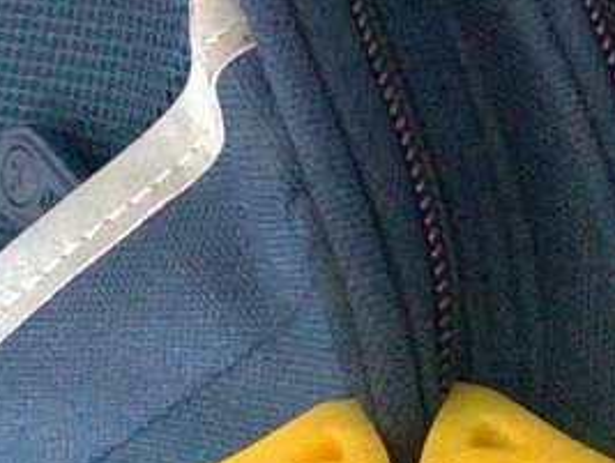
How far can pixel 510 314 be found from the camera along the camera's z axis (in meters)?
0.11

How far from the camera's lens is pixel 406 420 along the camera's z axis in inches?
3.51

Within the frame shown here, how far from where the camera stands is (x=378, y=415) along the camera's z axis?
0.09 metres

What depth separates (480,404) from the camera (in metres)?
0.09
